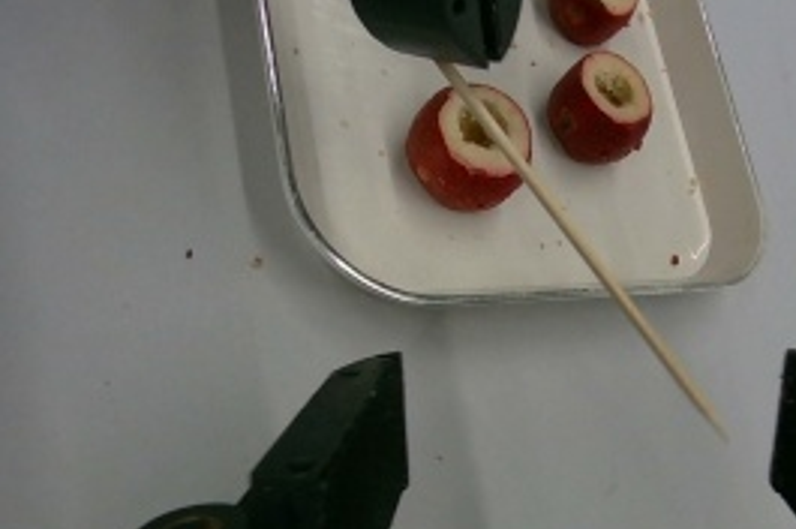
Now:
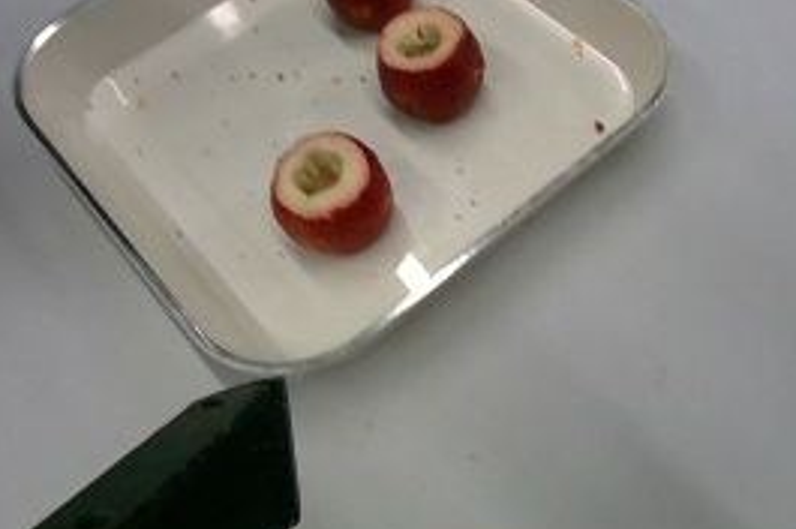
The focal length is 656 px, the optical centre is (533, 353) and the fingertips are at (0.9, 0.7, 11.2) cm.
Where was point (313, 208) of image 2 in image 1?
[463, 154]
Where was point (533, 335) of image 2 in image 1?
[537, 390]
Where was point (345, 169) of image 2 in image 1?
[506, 143]
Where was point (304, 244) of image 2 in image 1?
[415, 168]
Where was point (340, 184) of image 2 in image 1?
[495, 152]
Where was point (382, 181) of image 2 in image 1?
[519, 176]
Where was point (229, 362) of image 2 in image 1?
[303, 224]
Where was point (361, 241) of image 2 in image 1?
[465, 206]
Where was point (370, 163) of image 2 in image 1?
[526, 157]
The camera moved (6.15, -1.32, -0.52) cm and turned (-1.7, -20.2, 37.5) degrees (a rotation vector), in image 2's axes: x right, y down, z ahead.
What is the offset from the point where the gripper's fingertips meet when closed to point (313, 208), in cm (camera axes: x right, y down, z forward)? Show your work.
Match in image 1: (463, 154)
Lens distortion: small
Corrected for the turn = (463, 154) rotated by (1.7, 20.2, -37.5) degrees = (566, 146)
Disparity in x = 566 - 313 = 253 px
Pixels from centre = 566 - 533 = 33 px
Depth = (focal length * move right - pixels from centre * move ahead) / disparity = (656 * 6.15 - 33 * (-0.52)) / 253 = (4034.4 - (-17.16)) / 253 = 4051.56 / 253 = 16.0 cm
Right of the camera = (x - centre x) * depth / focal length = (313 - 533) * 16.0 / 656 = -5.4 cm
Down from the camera = (y - centre y) * depth / focal length = (208 - 353) * 16.0 / 656 = -3.5 cm
Offset = (right, down, depth) - fingertips = (-5.4, -3.5, 16.0) - (0.9, 0.7, 11.2) = (-6.3, -4.2, 4.8) cm
Between the fingers? no
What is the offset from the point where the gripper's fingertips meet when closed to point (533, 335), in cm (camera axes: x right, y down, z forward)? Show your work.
Match in image 1: (537, 390)
Lens distortion: small
Corrected for the turn = (537, 390) rotated by (1.7, 20.2, -37.5) degrees = (779, 286)
Disparity in x = 779 - 533 = 246 px
Pixels from centre = 779 - 533 = 246 px
Depth = (focal length * move right - pixels from centre * move ahead) / disparity = (656 * 6.15 - 246 * (-0.52)) / 246 = (4034.4 - (-127.92)) / 246 = 4162.32 / 246 = 16.9 cm
Right of the camera = (x - centre x) * depth / focal length = (533 - 533) * 16.9 / 656 = 0.0 cm
Down from the camera = (y - centre y) * depth / focal length = (335 - 353) * 16.9 / 656 = -0.5 cm
Offset = (right, down, depth) - fingertips = (0.0, -0.5, 16.9) - (0.9, 0.7, 11.2) = (-0.9, -1.2, 5.7) cm
Between the fingers? no
